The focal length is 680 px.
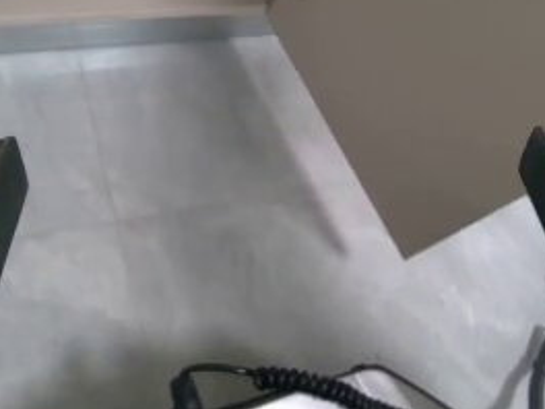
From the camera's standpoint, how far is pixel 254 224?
3.107ft

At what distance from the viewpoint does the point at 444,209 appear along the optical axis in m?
0.741

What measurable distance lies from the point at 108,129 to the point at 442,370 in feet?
1.936

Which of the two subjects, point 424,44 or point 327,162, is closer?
point 424,44

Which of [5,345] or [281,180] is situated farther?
[281,180]

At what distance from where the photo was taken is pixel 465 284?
1048mm

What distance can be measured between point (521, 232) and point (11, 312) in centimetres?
80.8

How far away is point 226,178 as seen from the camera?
95.8 cm

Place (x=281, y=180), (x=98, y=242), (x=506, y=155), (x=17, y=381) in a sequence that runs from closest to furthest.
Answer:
1. (x=506, y=155)
2. (x=17, y=381)
3. (x=98, y=242)
4. (x=281, y=180)

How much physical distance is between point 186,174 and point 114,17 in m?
0.238

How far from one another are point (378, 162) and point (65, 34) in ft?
1.419

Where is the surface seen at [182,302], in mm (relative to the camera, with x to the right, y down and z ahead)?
(-119, 129, 865)

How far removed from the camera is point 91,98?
3.033 feet

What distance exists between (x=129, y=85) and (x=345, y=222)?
0.379m

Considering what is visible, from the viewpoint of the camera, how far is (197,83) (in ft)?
3.275

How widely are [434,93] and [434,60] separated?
0.114ft

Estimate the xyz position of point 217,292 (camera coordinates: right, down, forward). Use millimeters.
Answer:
(-75, 118, 888)

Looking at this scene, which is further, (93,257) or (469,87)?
(93,257)

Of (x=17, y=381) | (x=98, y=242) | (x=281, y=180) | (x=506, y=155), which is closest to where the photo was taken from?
(x=506, y=155)

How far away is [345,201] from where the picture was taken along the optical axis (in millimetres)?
1020

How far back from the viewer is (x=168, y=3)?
2.824 feet

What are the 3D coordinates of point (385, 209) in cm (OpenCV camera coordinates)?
(13.6, 0.7, 82.9)

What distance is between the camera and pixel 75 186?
87.1 centimetres
